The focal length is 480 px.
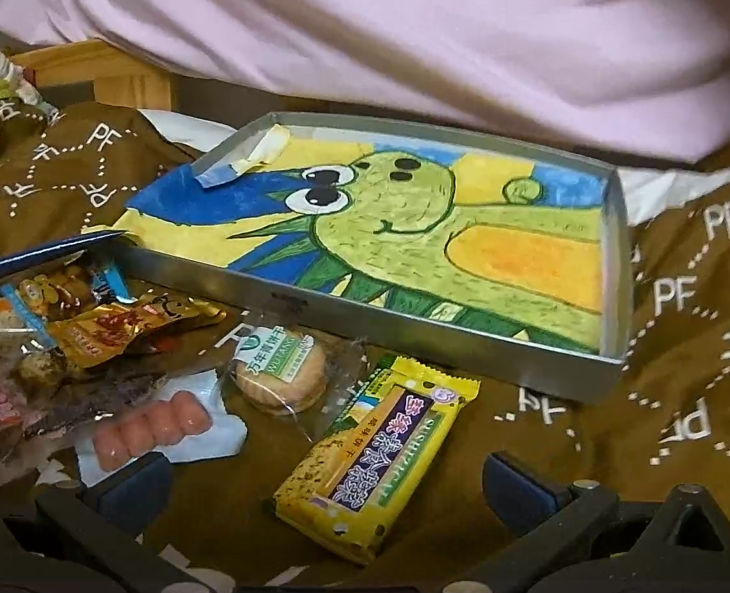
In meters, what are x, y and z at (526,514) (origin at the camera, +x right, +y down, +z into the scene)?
(0.039, 0.050, 0.100)

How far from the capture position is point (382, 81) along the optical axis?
1.419 feet

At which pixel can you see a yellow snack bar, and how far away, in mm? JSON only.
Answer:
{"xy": [377, 463], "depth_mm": 204}

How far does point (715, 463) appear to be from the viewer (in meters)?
0.191

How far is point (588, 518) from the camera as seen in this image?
7.3 centimetres

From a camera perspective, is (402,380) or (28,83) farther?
(28,83)

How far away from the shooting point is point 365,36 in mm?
399

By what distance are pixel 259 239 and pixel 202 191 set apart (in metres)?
0.091

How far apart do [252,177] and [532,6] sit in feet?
1.077

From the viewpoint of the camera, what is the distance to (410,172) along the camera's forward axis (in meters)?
0.423

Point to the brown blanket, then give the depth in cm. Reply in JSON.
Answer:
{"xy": [708, 315], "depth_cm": 25.1}

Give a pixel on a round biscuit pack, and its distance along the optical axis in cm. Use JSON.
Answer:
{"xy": [284, 373], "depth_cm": 24.2}

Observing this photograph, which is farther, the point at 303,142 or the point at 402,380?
the point at 303,142

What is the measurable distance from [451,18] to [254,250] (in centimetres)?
29.0

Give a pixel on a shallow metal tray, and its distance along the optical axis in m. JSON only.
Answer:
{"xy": [361, 325], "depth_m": 0.264}

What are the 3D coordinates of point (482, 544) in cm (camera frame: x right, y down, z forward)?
(4.7, 9.4, 16.4)

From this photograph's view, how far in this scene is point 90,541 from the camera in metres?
0.059

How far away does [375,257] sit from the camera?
0.335 meters

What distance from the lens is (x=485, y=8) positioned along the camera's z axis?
397 mm

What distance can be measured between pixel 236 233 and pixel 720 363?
355 mm

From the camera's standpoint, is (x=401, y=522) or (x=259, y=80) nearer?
(x=401, y=522)
